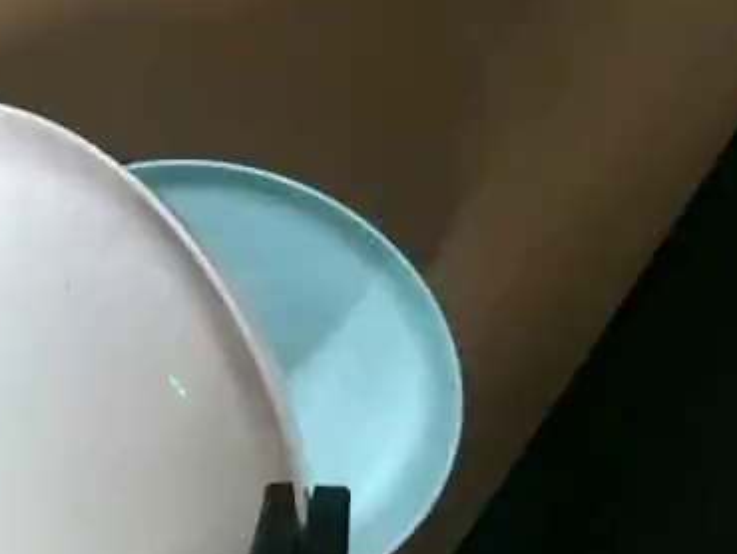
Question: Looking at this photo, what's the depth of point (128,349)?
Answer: The depth is 17.1 centimetres.

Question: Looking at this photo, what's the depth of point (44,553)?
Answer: The depth is 18.8 centimetres.

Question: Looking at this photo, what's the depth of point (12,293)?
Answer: The depth is 18.1 centimetres.

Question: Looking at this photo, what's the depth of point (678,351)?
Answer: The depth is 62.4 centimetres.

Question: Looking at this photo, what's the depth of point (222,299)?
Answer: The depth is 15.3 centimetres.

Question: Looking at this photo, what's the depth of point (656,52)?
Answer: The depth is 47.0 centimetres.

